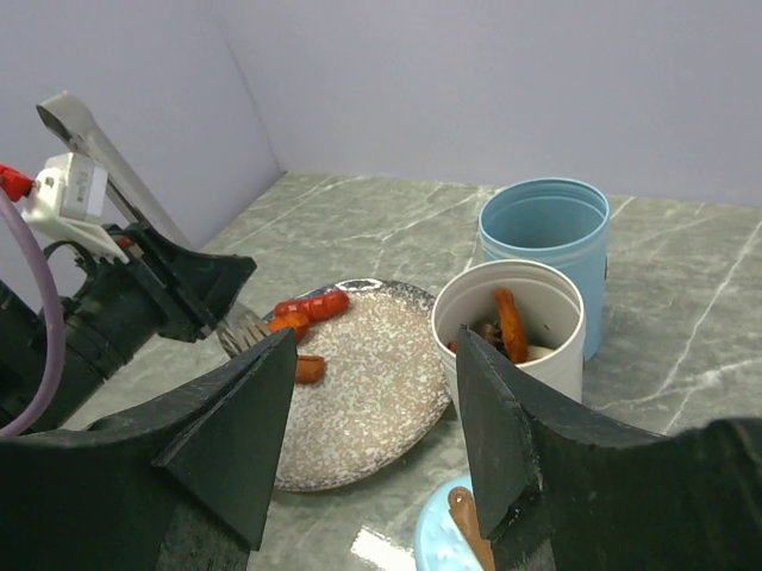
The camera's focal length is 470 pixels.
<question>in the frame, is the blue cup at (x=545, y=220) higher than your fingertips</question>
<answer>Yes.</answer>
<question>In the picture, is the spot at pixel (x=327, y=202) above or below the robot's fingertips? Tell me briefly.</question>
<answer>In the picture, the spot at pixel (x=327, y=202) is above the robot's fingertips.</answer>
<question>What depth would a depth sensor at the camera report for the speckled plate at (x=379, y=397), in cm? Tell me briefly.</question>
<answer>I'd say 47.4 centimetres.</answer>
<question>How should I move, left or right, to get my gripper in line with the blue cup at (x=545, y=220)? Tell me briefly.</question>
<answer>From what I can see, right.</answer>
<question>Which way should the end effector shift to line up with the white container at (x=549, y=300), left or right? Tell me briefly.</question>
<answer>Looks like right.</answer>
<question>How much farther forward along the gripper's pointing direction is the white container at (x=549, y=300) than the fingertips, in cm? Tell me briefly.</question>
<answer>14.4 centimetres in the pointing direction.</answer>
